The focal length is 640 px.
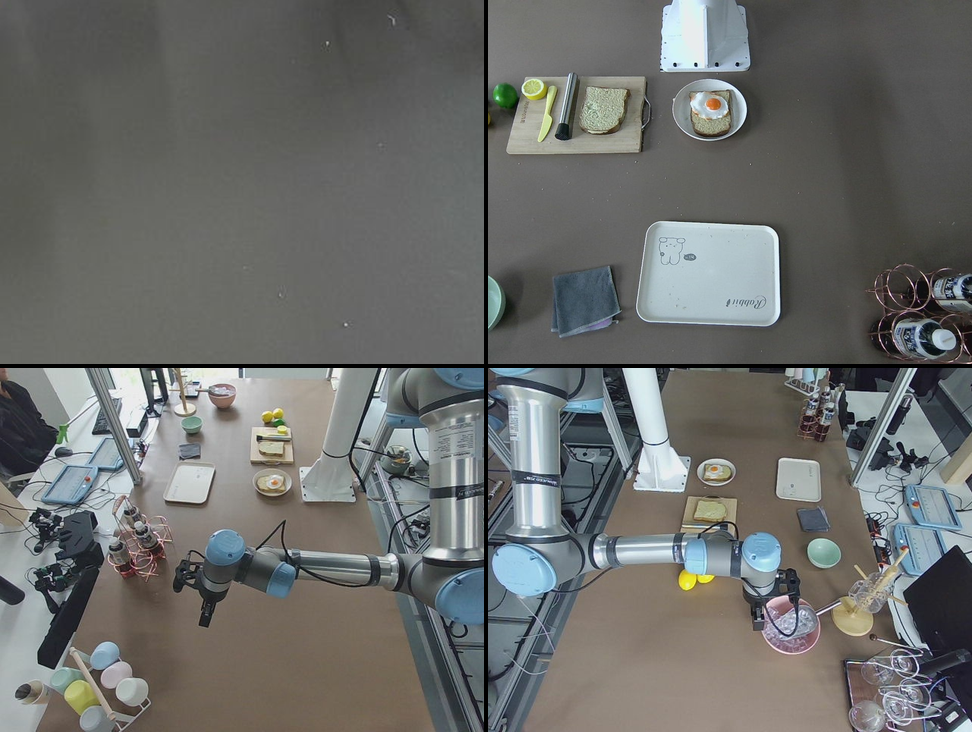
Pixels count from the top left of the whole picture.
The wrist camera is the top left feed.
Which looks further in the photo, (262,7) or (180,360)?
(262,7)

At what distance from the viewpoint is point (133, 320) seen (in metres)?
0.388

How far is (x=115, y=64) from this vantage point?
430 millimetres

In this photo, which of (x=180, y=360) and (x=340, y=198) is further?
(x=340, y=198)

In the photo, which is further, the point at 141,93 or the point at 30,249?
the point at 141,93

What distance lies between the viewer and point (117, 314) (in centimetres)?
38.8

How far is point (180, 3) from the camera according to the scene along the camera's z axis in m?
0.443

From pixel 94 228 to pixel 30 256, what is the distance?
45 mm

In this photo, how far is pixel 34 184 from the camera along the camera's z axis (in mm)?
406

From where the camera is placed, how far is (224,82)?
16.95 inches

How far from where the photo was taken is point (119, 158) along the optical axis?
414 millimetres

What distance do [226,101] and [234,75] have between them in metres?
0.019

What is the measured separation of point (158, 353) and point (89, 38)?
0.705 feet

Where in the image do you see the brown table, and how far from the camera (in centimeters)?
(277, 360), 38.7 centimeters

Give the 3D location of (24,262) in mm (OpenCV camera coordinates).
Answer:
(-137, 51, 393)

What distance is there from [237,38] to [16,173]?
17.2cm

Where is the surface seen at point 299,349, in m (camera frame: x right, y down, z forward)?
(0.034, 0.101, 0.390)

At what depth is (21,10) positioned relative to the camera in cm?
43.6
